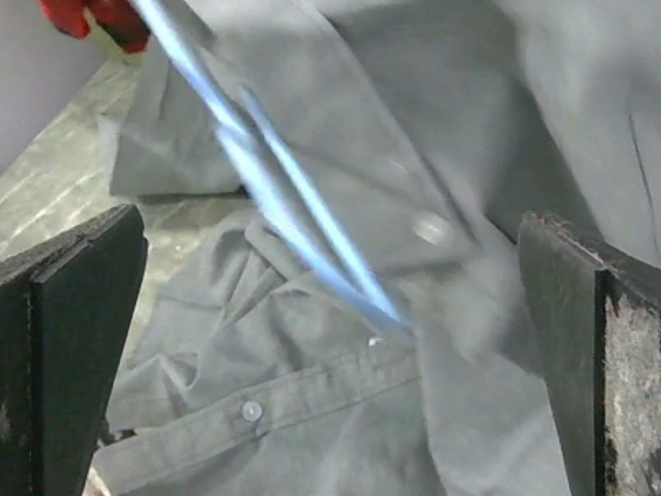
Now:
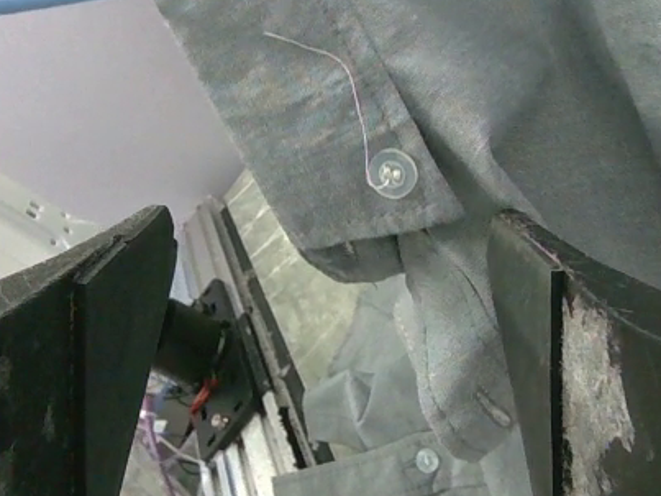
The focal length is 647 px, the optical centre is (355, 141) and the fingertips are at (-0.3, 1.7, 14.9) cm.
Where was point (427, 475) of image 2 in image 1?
[252, 422]
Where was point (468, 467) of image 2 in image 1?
[291, 408]
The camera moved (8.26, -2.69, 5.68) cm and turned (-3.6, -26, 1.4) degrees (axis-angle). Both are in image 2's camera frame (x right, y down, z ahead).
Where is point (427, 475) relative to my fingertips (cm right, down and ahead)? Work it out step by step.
Same point in image 1: (252, 422)
Lens distortion: small
Without the rotation = (252, 422) rotated by (3.6, 26, -1.4) degrees = (558, 382)
Parallax in x = 558 - 427 = 131 px
Pixels from centre = 558 - 355 = 203 px
Depth = (focal length × move right - pixels from centre × move ahead) / parallax = (647 × 8.26 - 203 × 5.68) / 131 = (5344.22 - 1153.04) / 131 = 4191.18 / 131 = 32.0 cm
Right of the camera = (x - centre x) × depth / focal length = (427 - 355) × 32.0 / 647 = 3.6 cm
Down from the camera = (y - centre y) × depth / focal length = (475 - 141) × 32.0 / 647 = 16.5 cm
From the fingertips = (right, down, depth) - fingertips = (3.6, 16.5, 32.0) - (-0.3, 1.7, 14.9) = (3.9, 14.8, 17.1) cm
Between the fingers? no
